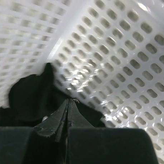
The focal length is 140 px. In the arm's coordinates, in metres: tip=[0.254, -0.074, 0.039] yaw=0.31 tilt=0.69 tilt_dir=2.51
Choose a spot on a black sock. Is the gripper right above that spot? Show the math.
Black sock: pixel (28, 94)
Spot straight below the gripper: (79, 93)
Offset right in the image ≈ -0.057 m
Offset up in the image ≈ -0.001 m
Image right, in the arm's axes = (cos(yaw), sin(yaw)) = (cos(0.31), sin(0.31)) = (0.952, 0.305)
Image up, in the arm's axes = (-sin(yaw), cos(yaw)) = (-0.305, 0.952)
Move = offset right × image right + offset up × image up = -0.057 × (0.952, 0.305) + (-0.001) × (-0.305, 0.952) = (-0.054, -0.018) m
Target = tip + move = (0.254, -0.074) + (-0.054, -0.018) = (0.200, -0.092) m
Distance to move = √((-0.054)² + (-0.018)²) = 0.057 m
Lined up (within 0.02 m)? 0.057 ≥ 0.02, so no
